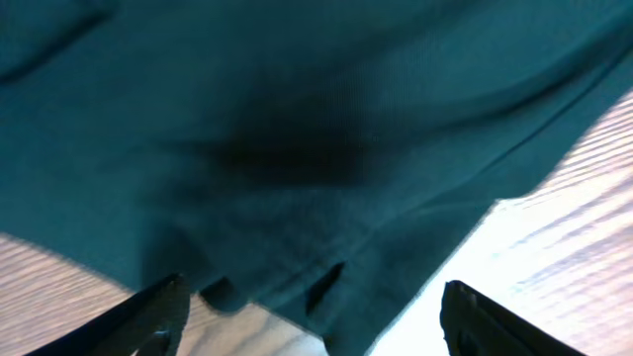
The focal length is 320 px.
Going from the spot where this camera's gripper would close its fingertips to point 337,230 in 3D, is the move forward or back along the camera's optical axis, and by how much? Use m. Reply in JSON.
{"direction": "forward", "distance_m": 0.043}

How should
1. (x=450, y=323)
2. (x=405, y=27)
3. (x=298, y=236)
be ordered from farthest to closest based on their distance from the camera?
1. (x=298, y=236)
2. (x=405, y=27)
3. (x=450, y=323)

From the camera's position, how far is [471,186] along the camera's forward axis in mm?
139

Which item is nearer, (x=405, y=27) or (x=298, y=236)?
(x=405, y=27)

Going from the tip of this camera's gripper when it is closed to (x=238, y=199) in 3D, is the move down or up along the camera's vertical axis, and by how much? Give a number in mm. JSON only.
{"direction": "up", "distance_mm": 25}

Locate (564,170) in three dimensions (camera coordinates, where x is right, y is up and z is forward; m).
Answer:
(0.107, 0.004, 0.138)

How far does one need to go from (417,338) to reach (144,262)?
0.138 m

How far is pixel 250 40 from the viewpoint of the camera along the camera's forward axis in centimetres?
12.2

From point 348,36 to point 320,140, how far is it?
41mm

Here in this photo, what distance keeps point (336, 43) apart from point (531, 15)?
0.074m

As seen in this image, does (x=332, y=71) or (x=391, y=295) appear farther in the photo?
(x=391, y=295)

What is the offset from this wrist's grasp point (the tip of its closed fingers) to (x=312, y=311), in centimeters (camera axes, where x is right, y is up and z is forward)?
(-0.2, -3.0, 5.8)

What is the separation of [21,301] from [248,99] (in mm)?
148

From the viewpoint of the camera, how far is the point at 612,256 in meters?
0.150

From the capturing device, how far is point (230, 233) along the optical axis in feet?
0.466

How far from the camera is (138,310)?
70 millimetres

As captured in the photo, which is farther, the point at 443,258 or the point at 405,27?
the point at 443,258

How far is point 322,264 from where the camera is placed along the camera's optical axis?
0.144 metres

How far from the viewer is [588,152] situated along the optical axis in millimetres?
136

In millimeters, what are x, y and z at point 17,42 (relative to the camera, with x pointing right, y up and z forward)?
(-114, 52, 121)

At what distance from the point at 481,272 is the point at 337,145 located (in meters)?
0.092

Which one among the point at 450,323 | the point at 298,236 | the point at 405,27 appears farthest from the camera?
the point at 298,236

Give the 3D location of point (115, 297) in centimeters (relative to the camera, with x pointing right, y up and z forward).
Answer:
(-9.7, -5.7, 15.3)

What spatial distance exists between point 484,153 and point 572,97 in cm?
4.1

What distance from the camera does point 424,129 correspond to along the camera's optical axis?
0.434ft

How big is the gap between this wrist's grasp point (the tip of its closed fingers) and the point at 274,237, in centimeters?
5.1

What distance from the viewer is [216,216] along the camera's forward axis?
0.464 ft
